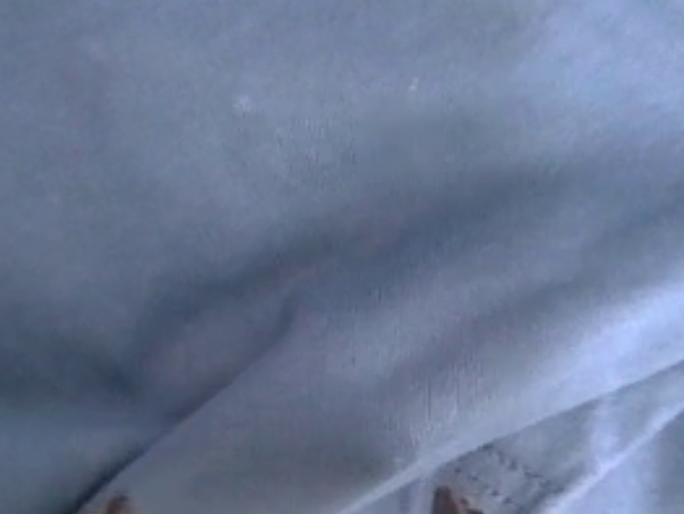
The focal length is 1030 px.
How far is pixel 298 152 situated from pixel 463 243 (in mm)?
30

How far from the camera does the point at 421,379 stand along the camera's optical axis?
15.9 centimetres

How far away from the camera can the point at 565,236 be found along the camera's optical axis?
168mm

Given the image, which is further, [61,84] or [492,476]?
[492,476]

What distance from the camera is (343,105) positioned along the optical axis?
0.533 feet

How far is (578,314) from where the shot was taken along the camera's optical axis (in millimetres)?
161

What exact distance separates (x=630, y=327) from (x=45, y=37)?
0.098 m

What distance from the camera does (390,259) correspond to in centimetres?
16.7

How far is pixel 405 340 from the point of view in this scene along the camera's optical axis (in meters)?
0.160

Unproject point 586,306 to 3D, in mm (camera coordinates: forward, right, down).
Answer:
(162, 38, 8)

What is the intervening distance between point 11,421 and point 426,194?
7.7 centimetres

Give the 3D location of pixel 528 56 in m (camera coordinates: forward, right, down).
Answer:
(0.168, 0.029, -0.031)

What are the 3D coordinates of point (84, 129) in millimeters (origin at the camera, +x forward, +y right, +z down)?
(154, -38, -19)

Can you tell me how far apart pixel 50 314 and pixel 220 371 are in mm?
29

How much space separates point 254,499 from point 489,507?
48 millimetres

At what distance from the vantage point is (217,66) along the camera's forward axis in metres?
0.156

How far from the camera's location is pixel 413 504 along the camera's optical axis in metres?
0.186

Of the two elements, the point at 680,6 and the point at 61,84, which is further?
the point at 680,6

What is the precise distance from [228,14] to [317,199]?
0.031 m

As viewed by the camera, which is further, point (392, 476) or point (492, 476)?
point (492, 476)

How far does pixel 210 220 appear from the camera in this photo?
0.532 feet
